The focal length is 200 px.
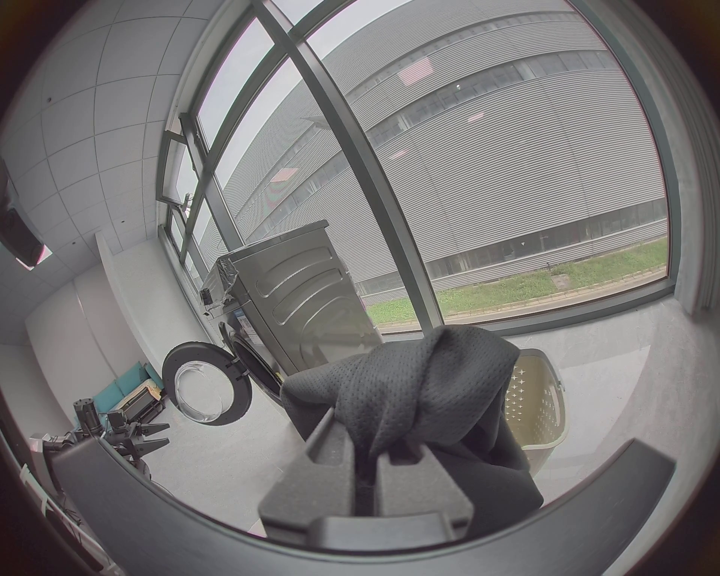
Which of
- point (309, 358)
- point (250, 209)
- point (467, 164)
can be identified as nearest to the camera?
point (309, 358)

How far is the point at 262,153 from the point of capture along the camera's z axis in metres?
1.124

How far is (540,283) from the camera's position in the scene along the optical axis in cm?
72.1

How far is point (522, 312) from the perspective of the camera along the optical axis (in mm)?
812

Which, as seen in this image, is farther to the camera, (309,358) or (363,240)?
(363,240)

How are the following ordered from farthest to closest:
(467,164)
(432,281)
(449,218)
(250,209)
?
(250,209) → (432,281) → (449,218) → (467,164)

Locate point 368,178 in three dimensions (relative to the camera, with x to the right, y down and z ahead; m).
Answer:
(0.036, -0.461, 0.764)

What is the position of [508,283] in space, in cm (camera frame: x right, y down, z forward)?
(71.5, -1.7, 80.4)

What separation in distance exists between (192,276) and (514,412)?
15.900 feet

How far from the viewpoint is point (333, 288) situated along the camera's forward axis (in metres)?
0.648

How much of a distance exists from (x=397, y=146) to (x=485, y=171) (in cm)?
39.6

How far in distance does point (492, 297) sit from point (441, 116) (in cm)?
87.4

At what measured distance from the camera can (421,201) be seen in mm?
834

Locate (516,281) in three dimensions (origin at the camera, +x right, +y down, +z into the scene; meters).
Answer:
(0.749, -0.026, 0.779)

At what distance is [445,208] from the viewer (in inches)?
31.54

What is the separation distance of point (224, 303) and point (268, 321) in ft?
0.491

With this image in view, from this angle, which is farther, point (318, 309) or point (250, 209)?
point (250, 209)

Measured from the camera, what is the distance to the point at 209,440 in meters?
0.946

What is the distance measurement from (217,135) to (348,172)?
1447 mm

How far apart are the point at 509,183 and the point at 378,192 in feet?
1.827

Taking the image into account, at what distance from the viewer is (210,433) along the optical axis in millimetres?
1012

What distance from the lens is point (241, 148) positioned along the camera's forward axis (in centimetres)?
120.1

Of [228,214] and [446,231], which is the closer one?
[446,231]
